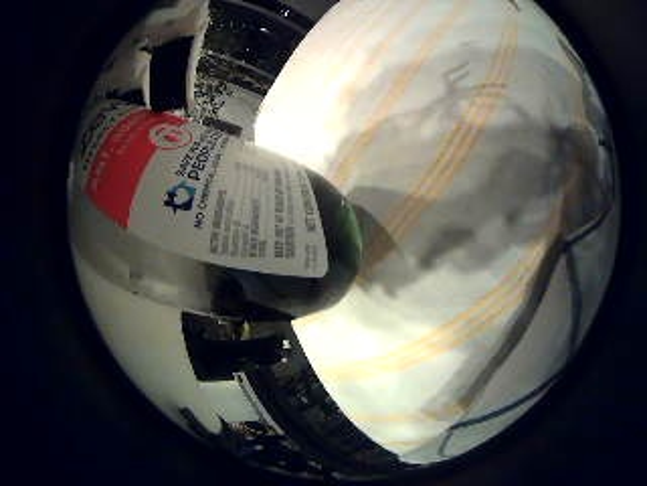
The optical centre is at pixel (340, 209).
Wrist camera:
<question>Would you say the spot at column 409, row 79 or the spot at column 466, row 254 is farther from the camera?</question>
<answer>the spot at column 409, row 79</answer>
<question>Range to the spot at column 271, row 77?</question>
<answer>83.4 inches</answer>
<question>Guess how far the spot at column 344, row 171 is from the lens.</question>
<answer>4.9 inches</answer>
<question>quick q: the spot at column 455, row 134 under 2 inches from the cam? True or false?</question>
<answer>false</answer>
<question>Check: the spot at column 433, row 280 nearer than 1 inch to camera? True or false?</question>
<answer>false</answer>
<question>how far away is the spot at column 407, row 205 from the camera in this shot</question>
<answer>3.2 inches</answer>
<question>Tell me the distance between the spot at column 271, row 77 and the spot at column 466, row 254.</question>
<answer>131.7 inches</answer>
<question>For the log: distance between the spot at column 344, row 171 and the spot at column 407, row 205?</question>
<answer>2.4 inches</answer>
